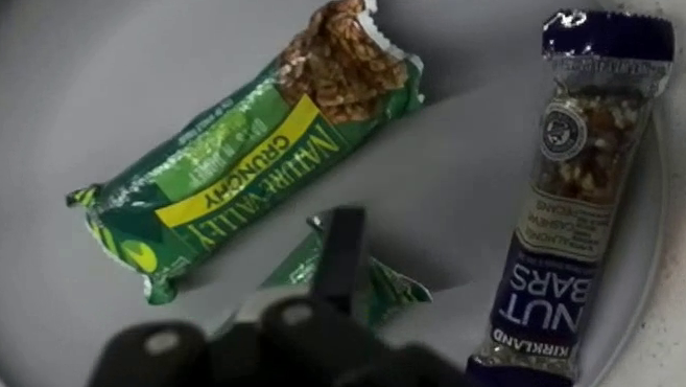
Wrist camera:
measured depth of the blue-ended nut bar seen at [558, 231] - 27.4 centimeters
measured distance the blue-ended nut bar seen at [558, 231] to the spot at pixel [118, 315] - 17.2 centimeters
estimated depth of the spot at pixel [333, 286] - 12.4 centimeters
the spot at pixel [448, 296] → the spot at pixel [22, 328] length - 16.2 centimeters
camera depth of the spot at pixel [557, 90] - 26.5 centimeters
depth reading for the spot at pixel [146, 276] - 28.8 centimeters
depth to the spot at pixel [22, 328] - 30.6 centimeters
